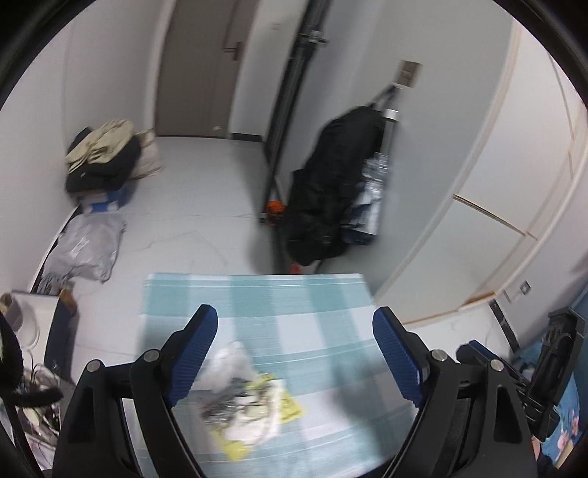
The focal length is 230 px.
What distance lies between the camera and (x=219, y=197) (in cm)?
130.7

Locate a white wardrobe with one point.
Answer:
(496, 184)

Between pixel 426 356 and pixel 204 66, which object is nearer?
pixel 426 356

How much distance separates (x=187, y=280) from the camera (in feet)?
1.204

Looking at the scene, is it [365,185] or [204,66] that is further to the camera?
[204,66]

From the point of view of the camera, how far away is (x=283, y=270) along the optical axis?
3.314 feet

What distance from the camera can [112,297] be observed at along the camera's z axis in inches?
26.12

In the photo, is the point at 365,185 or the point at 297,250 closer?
the point at 365,185

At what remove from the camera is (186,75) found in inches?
60.08

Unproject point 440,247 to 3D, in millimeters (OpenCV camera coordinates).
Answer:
(345, -8, 453)

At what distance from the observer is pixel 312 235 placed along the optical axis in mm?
564

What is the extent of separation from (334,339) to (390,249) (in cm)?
24.8

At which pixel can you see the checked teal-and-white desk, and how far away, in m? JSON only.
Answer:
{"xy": [316, 305], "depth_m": 0.405}

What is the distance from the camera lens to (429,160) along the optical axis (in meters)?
0.364

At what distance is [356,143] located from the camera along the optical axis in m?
0.443

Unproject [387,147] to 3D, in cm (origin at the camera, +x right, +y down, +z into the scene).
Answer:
(22.2, -24.1, 46.0)

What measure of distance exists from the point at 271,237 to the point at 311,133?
0.553m

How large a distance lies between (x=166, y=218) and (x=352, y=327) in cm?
106.8

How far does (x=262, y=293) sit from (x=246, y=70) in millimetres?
2248
